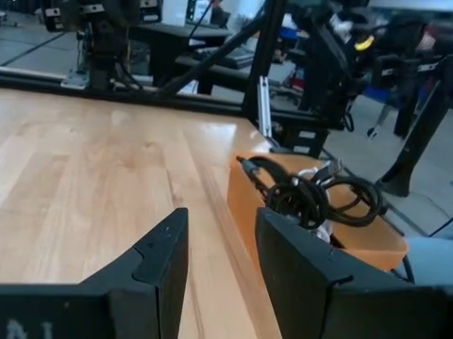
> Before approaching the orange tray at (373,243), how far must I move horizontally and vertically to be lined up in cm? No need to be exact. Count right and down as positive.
[16, 10]
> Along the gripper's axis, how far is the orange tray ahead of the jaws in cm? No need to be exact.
15
